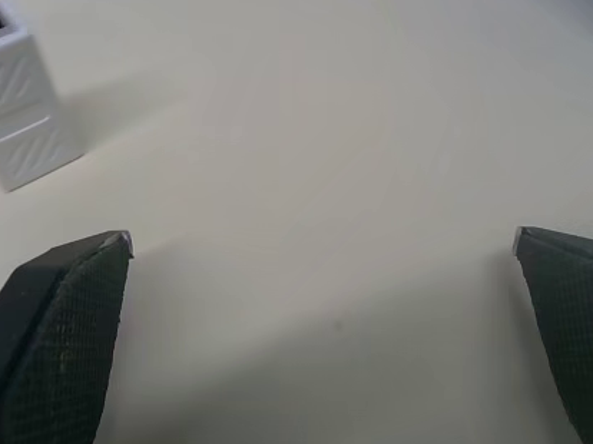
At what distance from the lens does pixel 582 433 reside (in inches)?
3.14

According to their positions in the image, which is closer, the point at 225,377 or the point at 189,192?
the point at 225,377

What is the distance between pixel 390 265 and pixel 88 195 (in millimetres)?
69

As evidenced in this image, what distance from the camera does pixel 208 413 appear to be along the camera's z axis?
0.098 meters

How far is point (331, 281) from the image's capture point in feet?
0.375

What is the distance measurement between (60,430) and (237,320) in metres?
0.044

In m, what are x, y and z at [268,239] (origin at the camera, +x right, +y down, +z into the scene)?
(-0.006, 0.004, 0.120)

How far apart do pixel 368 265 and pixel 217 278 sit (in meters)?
0.031

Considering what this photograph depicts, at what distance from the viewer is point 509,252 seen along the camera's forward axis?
0.117 m

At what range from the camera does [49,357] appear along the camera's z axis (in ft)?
0.216

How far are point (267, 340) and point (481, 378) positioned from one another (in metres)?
0.039

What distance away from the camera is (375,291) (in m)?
0.113

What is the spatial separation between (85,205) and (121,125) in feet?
0.083

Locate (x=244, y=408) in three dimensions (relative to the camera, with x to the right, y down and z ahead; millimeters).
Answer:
(-9, 32, 99)

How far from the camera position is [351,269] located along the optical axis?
0.116 meters

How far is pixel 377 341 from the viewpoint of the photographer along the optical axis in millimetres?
107

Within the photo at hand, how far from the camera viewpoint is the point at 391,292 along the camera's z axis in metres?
0.113

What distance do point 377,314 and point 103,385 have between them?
5.2 cm

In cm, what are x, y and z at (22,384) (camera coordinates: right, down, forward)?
(-2.9, 1.7, 6.0)

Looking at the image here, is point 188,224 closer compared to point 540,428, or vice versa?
point 540,428
